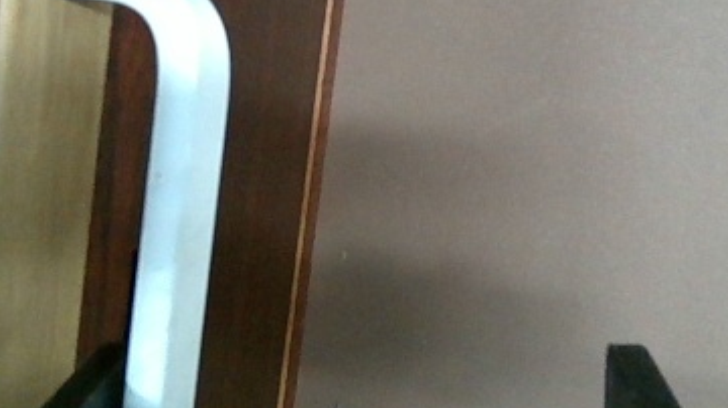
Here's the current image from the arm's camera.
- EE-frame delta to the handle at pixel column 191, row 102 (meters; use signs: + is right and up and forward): [-0.027, 0.063, -0.033]
